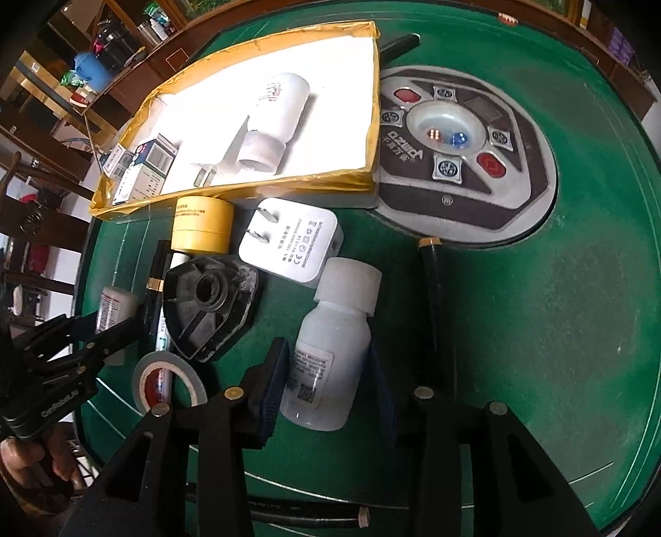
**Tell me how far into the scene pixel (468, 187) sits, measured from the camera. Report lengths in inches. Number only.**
5.4

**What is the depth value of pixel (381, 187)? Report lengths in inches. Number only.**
5.9

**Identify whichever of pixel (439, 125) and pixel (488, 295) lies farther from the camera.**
pixel (439, 125)

